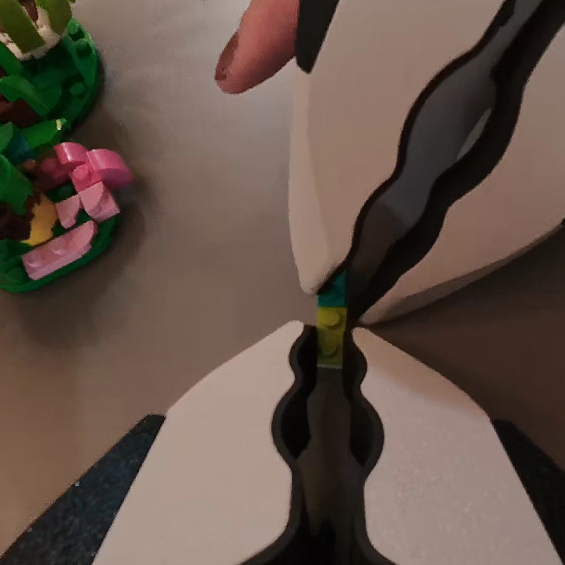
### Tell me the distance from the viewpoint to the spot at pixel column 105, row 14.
~21.7cm

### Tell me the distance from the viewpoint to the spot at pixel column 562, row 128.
~10.4cm

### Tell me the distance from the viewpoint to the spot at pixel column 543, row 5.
~10.5cm

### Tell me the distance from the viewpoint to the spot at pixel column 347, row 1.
~10.0cm

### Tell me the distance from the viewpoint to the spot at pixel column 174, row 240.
~17.0cm

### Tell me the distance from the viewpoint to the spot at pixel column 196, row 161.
~18.2cm

